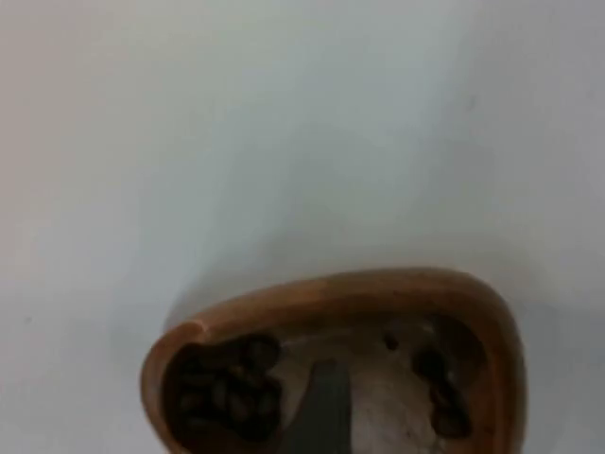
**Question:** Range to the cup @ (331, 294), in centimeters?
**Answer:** 15.5cm

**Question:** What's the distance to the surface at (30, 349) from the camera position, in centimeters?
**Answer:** 17.9cm

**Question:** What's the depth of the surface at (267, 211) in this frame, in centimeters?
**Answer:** 17.1cm

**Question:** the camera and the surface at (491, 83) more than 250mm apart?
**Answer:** no

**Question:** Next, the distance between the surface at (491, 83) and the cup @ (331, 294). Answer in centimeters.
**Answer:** 7.5cm

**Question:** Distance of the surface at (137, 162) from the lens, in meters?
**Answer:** 0.175m

